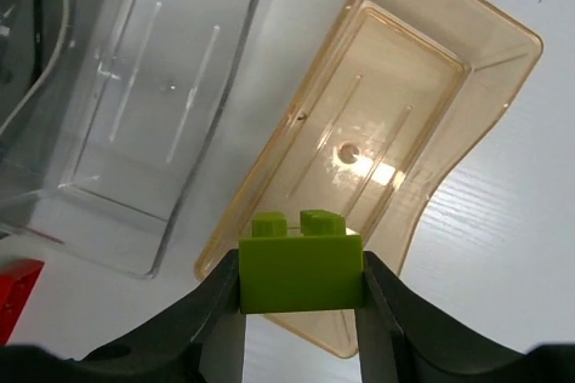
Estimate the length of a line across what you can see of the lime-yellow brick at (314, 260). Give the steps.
Actual span ≈ 3.2 cm
Opposite edges: (239, 264), (363, 258)
Span in pixels = √((363 − 239)² + (264 − 258)²) = 124 px
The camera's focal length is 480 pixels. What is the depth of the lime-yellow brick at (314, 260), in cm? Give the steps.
Distance from the camera = focal length × actual span / span in pixels = 480 × 3.2 / 124 = 12.4 cm
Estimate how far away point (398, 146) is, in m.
0.26
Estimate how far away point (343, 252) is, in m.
0.12
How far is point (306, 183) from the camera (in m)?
0.26
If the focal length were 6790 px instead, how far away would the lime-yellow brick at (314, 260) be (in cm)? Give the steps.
Distance from the camera = focal length × actual span / span in pixels = 6790 × 3.2 / 124 = 175.2 cm
